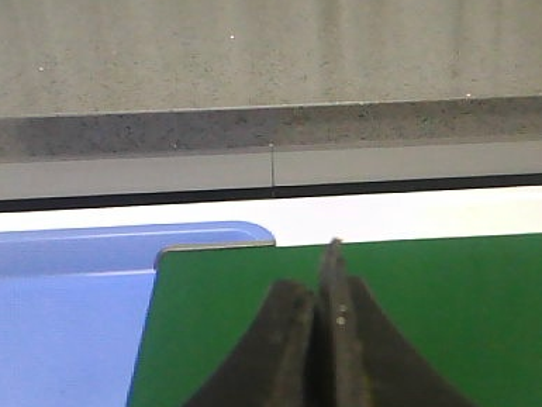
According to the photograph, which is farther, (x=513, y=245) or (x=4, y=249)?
(x=4, y=249)

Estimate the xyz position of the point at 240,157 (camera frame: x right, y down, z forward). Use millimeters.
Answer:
(-28, -42, 624)

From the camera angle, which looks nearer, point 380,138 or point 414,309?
point 414,309

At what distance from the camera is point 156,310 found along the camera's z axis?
16.30 inches

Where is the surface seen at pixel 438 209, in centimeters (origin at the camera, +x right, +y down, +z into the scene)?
(14.9, 0.5, 61.1)

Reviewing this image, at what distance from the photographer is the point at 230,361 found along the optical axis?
3.39 inches

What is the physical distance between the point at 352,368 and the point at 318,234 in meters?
0.507

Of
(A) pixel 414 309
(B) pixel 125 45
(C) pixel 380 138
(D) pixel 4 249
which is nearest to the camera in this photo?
(A) pixel 414 309

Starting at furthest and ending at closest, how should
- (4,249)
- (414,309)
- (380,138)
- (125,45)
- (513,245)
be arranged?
(125,45) > (380,138) > (4,249) > (513,245) > (414,309)

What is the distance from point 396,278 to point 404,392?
1.174 feet

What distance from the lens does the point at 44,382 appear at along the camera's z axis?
18.11 inches

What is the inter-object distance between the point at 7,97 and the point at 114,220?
0.143 meters

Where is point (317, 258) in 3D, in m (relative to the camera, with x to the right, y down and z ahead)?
(0.030, 0.035, 0.448)

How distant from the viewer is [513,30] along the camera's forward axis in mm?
727

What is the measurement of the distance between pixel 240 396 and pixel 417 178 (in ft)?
1.878

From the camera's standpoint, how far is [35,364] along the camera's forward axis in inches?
18.66

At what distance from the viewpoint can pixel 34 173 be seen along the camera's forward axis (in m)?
0.631

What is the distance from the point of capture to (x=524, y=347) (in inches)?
14.64

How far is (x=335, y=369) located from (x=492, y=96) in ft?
1.773

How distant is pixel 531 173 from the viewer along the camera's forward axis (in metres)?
0.628

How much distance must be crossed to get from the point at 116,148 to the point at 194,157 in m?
0.068

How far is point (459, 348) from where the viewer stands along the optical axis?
1.228 feet
